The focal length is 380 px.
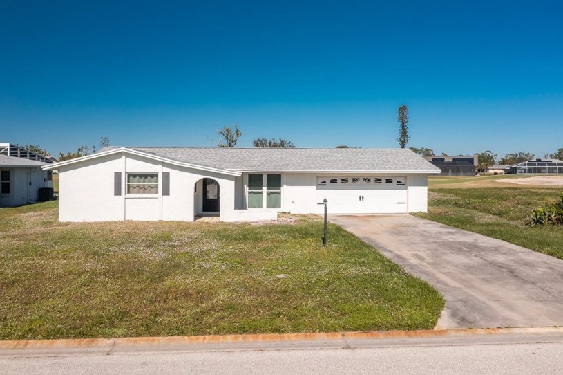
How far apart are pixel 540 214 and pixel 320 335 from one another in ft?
44.1

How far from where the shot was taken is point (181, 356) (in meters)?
4.49

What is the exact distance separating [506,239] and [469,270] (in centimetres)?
458

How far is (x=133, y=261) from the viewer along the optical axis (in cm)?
883

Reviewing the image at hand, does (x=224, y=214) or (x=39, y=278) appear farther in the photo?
(x=224, y=214)

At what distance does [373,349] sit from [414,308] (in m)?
1.54

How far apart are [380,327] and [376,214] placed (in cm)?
1421

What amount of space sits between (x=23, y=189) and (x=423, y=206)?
2342cm

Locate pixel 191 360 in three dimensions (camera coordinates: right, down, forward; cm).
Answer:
(-106, 201, 442)

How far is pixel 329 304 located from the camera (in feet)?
19.7

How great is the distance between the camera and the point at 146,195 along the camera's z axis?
1581cm

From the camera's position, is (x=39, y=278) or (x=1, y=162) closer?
(x=39, y=278)

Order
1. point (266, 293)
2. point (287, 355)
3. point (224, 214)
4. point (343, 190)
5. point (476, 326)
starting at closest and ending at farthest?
point (287, 355) < point (476, 326) < point (266, 293) < point (224, 214) < point (343, 190)

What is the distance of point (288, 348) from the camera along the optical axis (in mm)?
4688

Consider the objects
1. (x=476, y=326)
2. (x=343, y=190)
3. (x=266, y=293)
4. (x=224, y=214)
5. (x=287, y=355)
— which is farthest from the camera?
(x=343, y=190)

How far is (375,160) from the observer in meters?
20.2

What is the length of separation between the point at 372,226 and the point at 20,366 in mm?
12338

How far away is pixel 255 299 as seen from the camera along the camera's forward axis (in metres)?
6.22

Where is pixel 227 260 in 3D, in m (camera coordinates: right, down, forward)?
(-1.26, 1.71, 8.86)

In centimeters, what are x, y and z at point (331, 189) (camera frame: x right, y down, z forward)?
(255, 12, 1906)

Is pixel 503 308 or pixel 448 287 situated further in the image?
pixel 448 287

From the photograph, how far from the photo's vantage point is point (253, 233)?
12534 millimetres

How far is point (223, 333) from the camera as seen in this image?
504cm
